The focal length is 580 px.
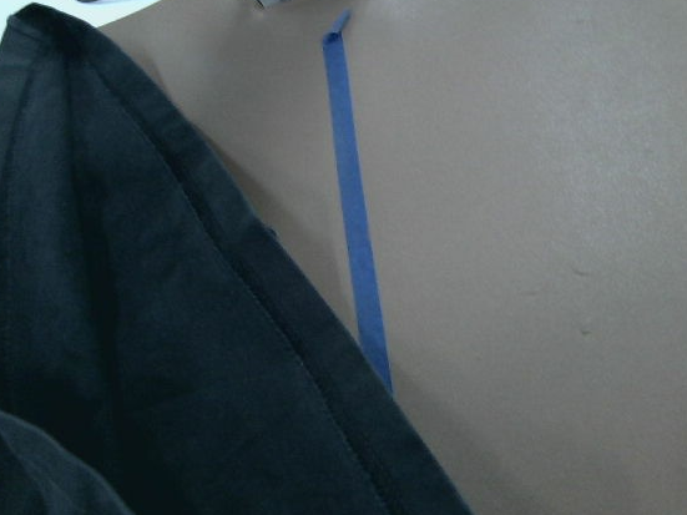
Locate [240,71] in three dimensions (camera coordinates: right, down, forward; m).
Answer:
(-0.050, -0.091, 0.281)

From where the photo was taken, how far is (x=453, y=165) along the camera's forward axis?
9.22 inches

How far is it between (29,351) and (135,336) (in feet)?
0.14

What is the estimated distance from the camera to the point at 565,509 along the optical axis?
18.2cm

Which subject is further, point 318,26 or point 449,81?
point 318,26

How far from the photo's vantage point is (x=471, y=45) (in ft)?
0.83

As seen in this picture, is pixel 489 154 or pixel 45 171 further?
pixel 45 171

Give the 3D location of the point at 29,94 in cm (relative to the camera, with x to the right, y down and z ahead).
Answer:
(-15.6, -8.1, 28.6)

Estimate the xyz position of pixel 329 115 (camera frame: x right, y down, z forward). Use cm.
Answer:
(-0.6, -6.4, 25.9)

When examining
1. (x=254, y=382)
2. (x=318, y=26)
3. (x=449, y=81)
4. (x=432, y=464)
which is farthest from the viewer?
(x=318, y=26)

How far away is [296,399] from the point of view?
212 millimetres

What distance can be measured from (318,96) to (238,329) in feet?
0.37

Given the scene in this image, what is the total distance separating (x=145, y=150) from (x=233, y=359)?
11.4cm

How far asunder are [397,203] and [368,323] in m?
0.05

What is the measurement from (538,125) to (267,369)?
0.14 meters

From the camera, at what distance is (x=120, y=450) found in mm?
223

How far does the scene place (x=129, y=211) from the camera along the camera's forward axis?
262 millimetres

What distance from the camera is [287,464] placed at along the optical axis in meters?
0.20

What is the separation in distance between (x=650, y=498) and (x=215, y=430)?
149mm

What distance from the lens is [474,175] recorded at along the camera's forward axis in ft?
0.76

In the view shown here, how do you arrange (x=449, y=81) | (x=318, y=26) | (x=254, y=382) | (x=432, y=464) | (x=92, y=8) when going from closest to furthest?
(x=432, y=464), (x=254, y=382), (x=449, y=81), (x=318, y=26), (x=92, y=8)

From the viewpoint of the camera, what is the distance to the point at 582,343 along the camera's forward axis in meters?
0.20

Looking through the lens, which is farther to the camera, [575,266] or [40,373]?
[40,373]
